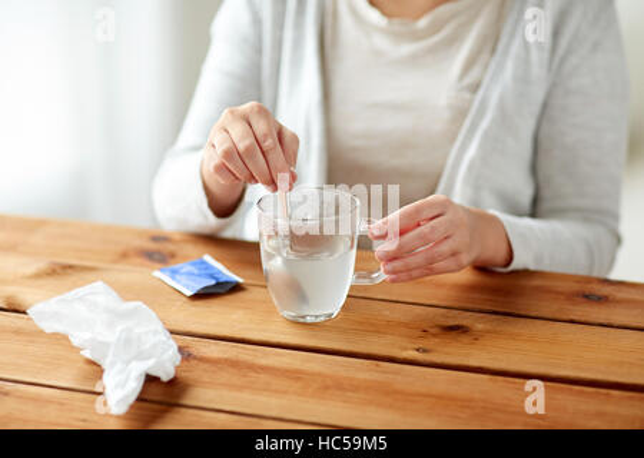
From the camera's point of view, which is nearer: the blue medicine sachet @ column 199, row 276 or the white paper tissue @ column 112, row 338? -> The white paper tissue is in front.
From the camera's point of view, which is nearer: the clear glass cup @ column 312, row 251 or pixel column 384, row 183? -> The clear glass cup @ column 312, row 251 is in front.
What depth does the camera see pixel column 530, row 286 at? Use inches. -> Estimated at 35.5 in.
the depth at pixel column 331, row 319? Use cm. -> Somewhere near 82.5 cm.
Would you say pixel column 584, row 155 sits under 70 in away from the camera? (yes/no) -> yes
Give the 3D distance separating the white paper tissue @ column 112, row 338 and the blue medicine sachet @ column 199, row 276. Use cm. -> My estimate is 14.5 cm.
